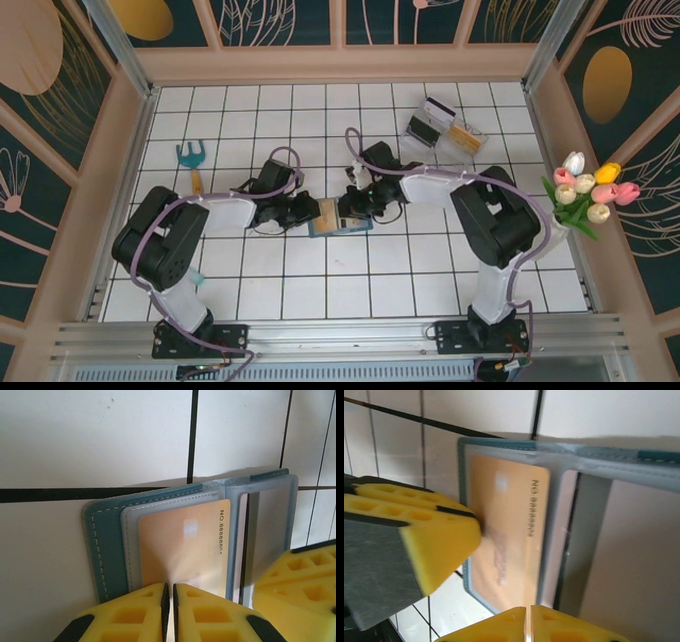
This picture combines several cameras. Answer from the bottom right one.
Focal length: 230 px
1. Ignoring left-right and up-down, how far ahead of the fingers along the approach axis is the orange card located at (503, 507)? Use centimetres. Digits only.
4.2
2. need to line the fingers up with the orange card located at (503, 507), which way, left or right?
left
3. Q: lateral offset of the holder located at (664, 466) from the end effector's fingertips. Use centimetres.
right 4.1
